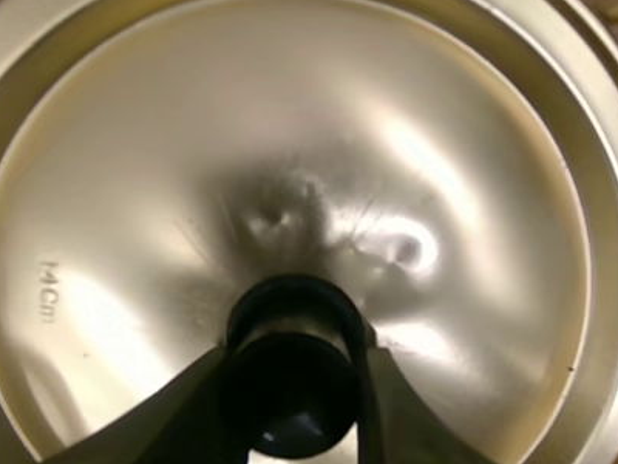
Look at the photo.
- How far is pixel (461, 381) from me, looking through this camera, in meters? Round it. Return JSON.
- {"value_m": 0.15}
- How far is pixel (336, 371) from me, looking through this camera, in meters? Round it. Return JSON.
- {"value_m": 0.11}
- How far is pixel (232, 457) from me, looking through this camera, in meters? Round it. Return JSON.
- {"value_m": 0.11}
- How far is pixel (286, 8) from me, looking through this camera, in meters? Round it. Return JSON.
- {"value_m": 0.13}
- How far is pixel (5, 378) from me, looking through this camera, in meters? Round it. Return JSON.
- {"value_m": 0.14}
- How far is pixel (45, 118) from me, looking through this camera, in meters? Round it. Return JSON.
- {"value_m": 0.14}
